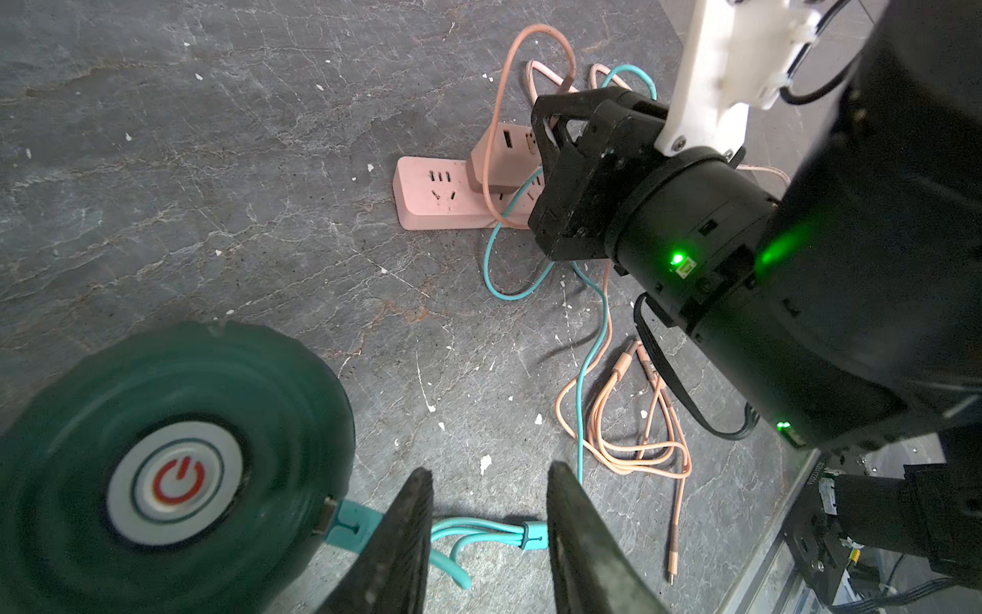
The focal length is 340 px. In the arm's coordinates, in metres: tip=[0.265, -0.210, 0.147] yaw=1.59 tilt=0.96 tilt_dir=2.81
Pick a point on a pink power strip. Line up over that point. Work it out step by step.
Pink power strip: at (438, 203)
Going straight down, the gripper lands at: (393, 469)
Gap right in the image ~ 0.008 m
Gap up in the image ~ 0.162 m
Image right, in the arm's axes = (cos(yaw), sin(yaw)) = (cos(1.59), sin(1.59)) = (-0.019, 1.000)
Image up, in the arm's axes = (-sin(yaw), cos(yaw)) = (-1.000, -0.019)
Move = gap right * image right + gap up * image up = 0.008 * (-0.019, 1.000) + 0.162 * (-1.000, -0.019) = (-0.162, 0.005) m
Target = tip + move = (0.265, -0.210) + (-0.162, 0.005) = (0.103, -0.205) m
Distance to move = sqrt((-0.162)**2 + 0.005**2) = 0.162 m
Lined up to begin with (within 0.02 m)? 0.162 >= 0.02, so no
